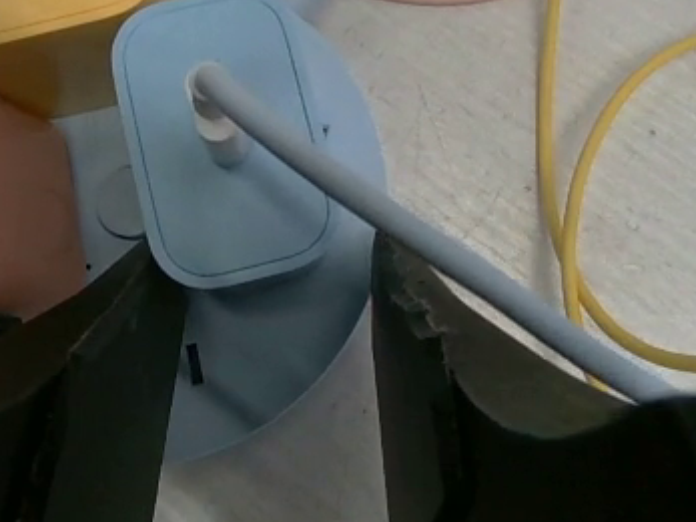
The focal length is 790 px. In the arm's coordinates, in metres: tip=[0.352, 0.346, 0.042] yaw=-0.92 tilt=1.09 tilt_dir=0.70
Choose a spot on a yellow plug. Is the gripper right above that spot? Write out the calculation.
Yellow plug: at (27, 31)
Going straight down, the gripper lands at: (278, 249)
Offset right in the picture ~ -0.032 m
Offset up in the picture ~ 0.028 m
Picture right, in the arm's axes = (cos(yaw), sin(yaw)) = (cos(-0.92), sin(-0.92)) = (0.606, -0.796)
Picture up, in the arm's axes = (-sin(yaw), cos(yaw)) = (0.796, 0.606)
Move = offset right * picture right + offset up * picture up = -0.032 * (0.606, -0.796) + 0.028 * (0.796, 0.606) = (0.003, 0.042) m
Target = tip + move = (0.352, 0.346) + (0.003, 0.042) = (0.355, 0.388) m
Length of the move = sqrt(0.003**2 + 0.042**2) = 0.042 m
Lined up (within 0.02 m)? 0.042 >= 0.02, so no
